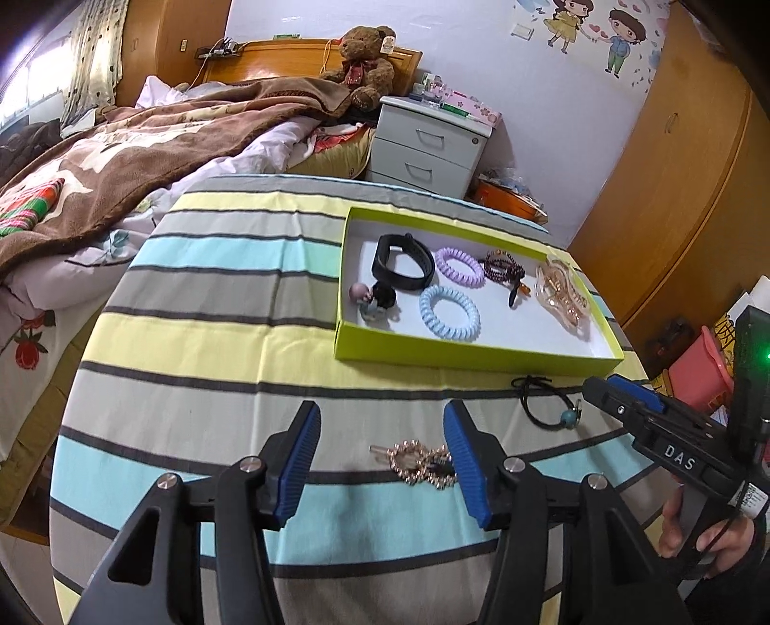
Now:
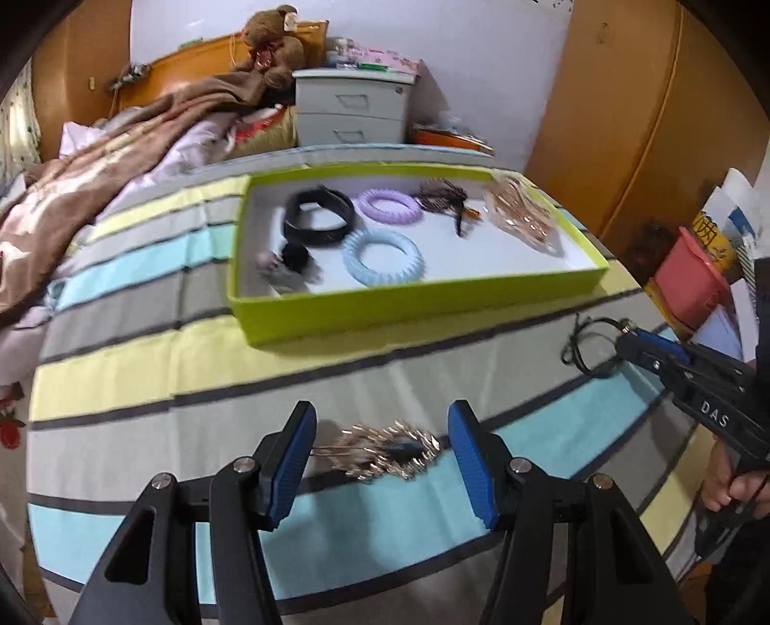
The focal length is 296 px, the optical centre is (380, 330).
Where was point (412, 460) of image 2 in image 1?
[446, 476]
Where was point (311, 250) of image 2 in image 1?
[396, 292]
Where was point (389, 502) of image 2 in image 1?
[423, 502]
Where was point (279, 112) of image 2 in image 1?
[358, 131]
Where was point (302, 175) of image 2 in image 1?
[395, 219]
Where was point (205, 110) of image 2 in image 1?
[293, 110]
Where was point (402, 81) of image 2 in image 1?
[480, 133]
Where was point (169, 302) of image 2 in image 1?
[261, 298]
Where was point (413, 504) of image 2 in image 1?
[439, 507]
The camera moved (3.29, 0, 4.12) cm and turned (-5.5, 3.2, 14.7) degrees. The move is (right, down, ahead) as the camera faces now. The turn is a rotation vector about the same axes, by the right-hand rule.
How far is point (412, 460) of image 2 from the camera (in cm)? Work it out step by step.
Same point in image 1: (446, 476)
Lens distortion: too large to triangulate
Depth: about 12.1 cm
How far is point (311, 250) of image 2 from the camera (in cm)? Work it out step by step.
Same point in image 1: (396, 292)
Lens distortion: small
Corrected for the turn = (396, 292) rotated by (5.5, -3.2, -14.7) degrees = (366, 262)
Disparity in x = 366 - 311 = 55 px
Pixels from centre = 366 - 380 = -14 px
Depth = (focal length * move right - pixels from centre * move ahead) / disparity = (296 * 3.29 - (-14) * 4.12) / 55 = (973.84 - (-57.68)) / 55 = 1031.52 / 55 = 18.8 cm
